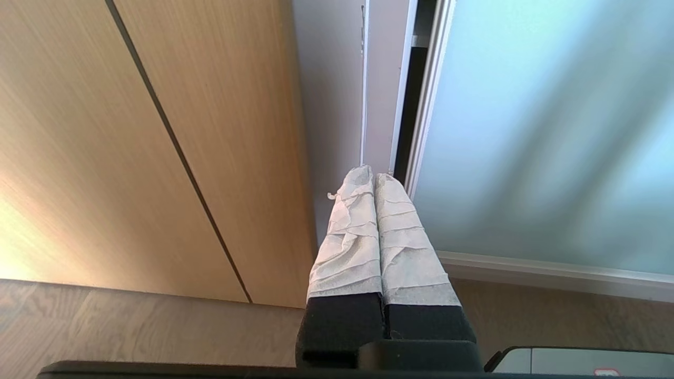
Not the pixel distance, the real one: how far is point (492, 255) from point (466, 271), in cm? Tell me briefly.
Roughly 7 cm in a straight line.
Compare point (21, 249) with point (404, 45): which one is closer to the camera? Tell me briefly.
Going with point (404, 45).
point (492, 255) further from lens than point (399, 50)
yes
